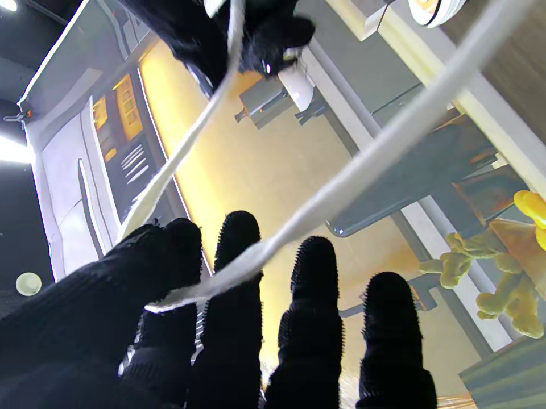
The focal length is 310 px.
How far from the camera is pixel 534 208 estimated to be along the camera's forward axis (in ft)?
1.439

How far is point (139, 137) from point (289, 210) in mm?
460

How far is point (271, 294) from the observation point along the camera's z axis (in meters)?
0.562

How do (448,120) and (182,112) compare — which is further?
(182,112)

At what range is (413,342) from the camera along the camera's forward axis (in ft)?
0.362

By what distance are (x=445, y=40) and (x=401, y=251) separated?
0.318 metres

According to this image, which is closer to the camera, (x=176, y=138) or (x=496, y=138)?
(x=496, y=138)

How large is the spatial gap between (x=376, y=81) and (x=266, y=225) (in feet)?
1.000

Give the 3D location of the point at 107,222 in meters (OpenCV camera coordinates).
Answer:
(-0.443, 0.049, 0.777)

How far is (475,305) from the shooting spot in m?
0.438

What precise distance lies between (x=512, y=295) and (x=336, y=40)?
0.480m

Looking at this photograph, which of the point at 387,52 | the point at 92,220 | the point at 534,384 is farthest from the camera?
the point at 92,220

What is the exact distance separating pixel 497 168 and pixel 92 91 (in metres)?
0.977

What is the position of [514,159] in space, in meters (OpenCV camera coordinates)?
(0.307, -0.057, 0.451)

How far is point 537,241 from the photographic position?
43.2 centimetres

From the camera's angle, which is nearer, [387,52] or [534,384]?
[534,384]

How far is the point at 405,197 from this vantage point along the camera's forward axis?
49.7 centimetres

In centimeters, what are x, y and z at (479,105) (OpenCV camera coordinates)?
(27.5, -13.3, 47.2)

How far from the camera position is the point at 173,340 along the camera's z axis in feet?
0.316

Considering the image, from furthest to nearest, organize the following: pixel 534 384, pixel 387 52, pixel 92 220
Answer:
pixel 92 220, pixel 387 52, pixel 534 384

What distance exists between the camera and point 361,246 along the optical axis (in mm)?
509

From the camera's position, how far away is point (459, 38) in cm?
47.8

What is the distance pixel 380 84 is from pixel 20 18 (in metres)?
4.045
